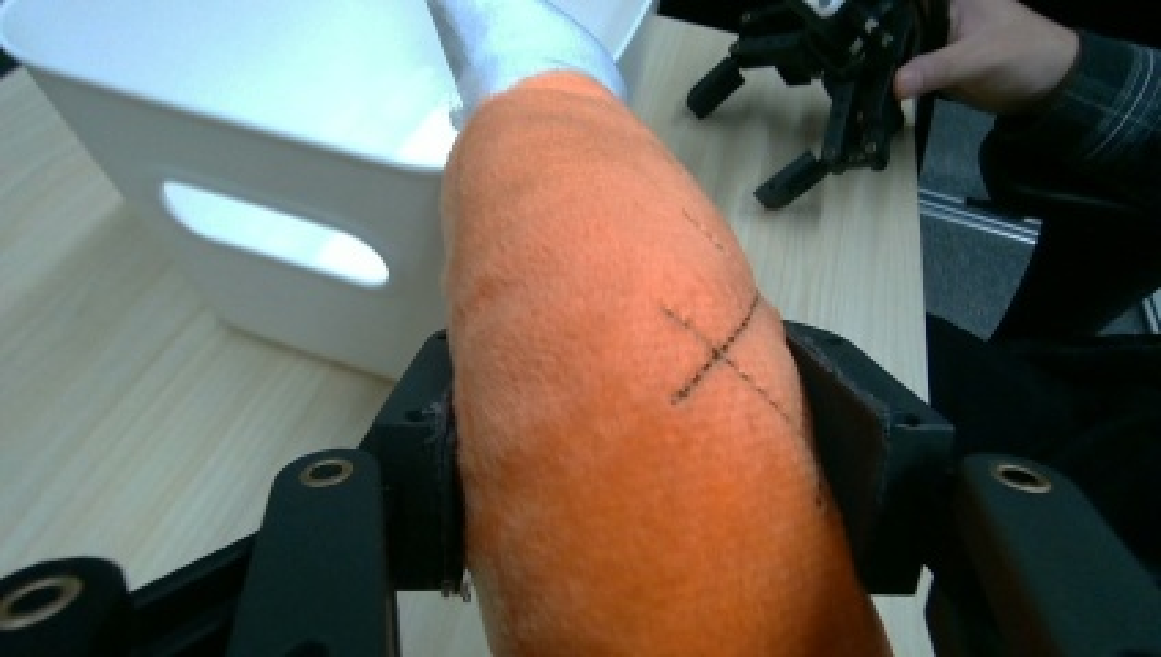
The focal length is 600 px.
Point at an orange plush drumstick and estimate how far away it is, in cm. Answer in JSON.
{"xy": [617, 411], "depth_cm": 6.8}
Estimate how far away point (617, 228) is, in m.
0.079
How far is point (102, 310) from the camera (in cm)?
29.4
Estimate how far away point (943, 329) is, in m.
0.438
